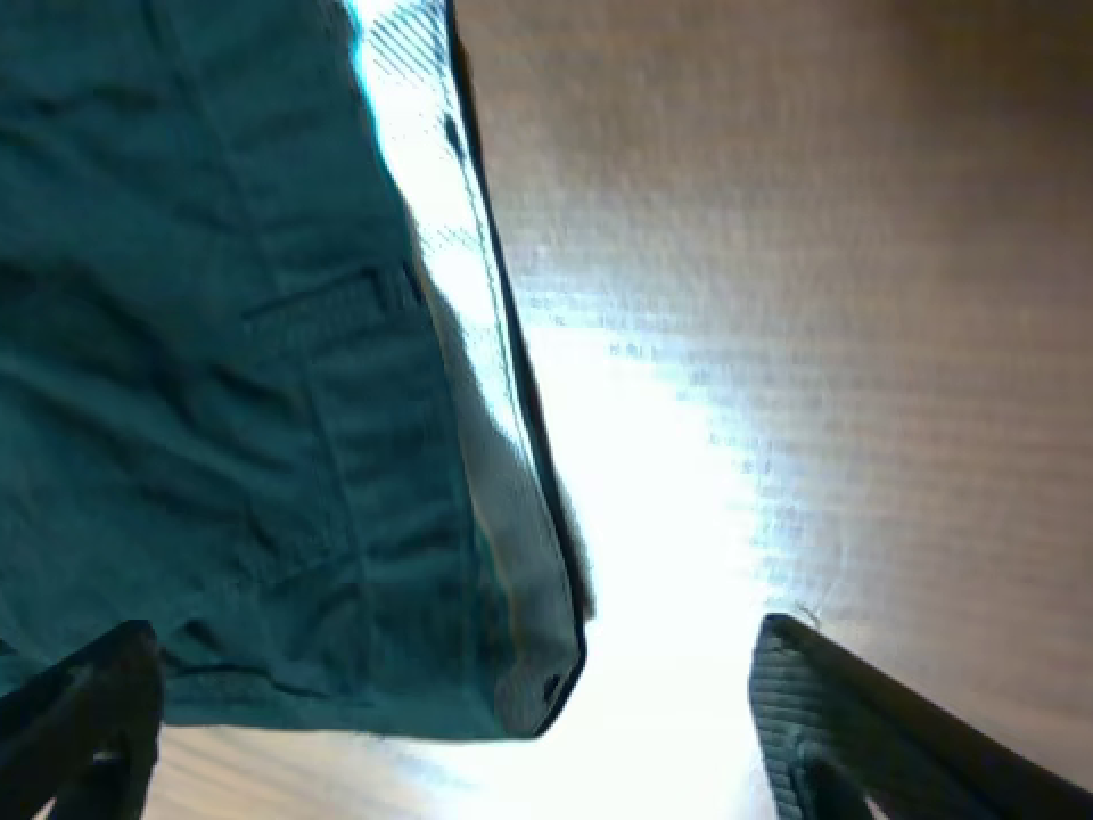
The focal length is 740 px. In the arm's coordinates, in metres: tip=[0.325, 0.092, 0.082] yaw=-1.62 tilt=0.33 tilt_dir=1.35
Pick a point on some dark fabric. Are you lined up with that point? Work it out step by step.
Dark fabric: at (89, 408)
Where the gripper would land: (579, 413)
Offset right in the image ≈ -0.140 m
Offset up in the image ≈ -0.013 m
Image right, in the arm's axes = (cos(yaw), sin(yaw)) = (cos(-1.62), sin(-1.62)) = (-0.049, -0.999)
Image up, in the arm's axes = (-sin(yaw), cos(yaw)) = (0.999, -0.049)
Move = offset right · image right + offset up · image up = -0.140 · (-0.049, -0.999) + (-0.013) · (0.999, -0.049) = (-0.006, 0.140) m
New position = tip + move = (0.325, 0.092) + (-0.006, 0.140) = (0.319, 0.232) m
Distance to move = √((-0.006)² + 0.140²) = 0.140 m
Lined up (within 0.02 m)? 0.140 ≥ 0.02, so no
